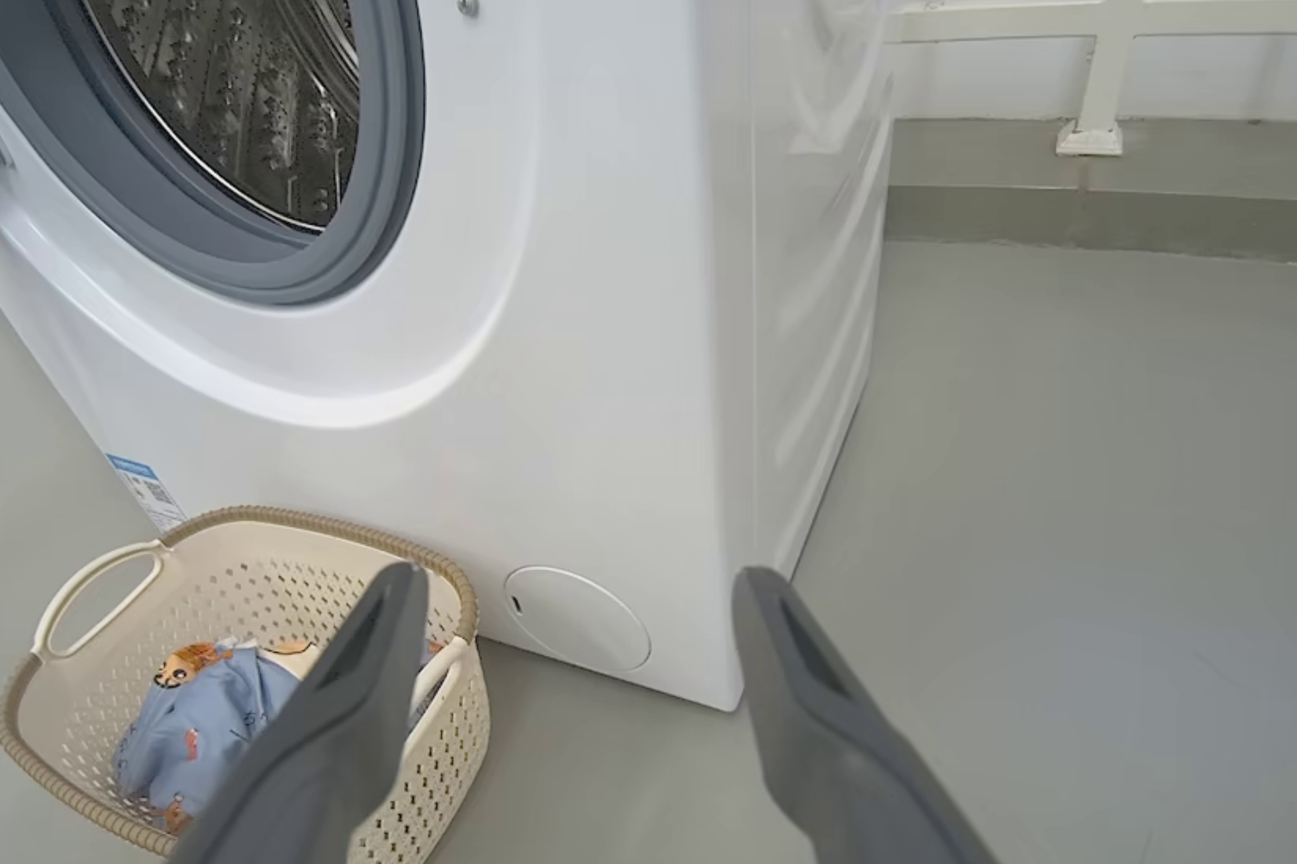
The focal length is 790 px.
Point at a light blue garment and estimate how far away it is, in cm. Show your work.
Pixel: (210, 715)
Edges: (142, 795), (254, 647)
Size in the image = √((254 − 142)² + (795 − 647)²) = 186 px
Physical size ≈ 11.8 cm
Distance from the camera = focal length × physical size / size in the image = 790 × 11.8 / 186 = 50.1 cm
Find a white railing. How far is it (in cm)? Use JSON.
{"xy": [1126, 14], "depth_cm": 84.3}
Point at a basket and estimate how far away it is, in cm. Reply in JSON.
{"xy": [258, 576], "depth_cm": 60.7}
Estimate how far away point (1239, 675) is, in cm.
48.0
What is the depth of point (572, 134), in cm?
29.6
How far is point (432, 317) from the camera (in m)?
0.41
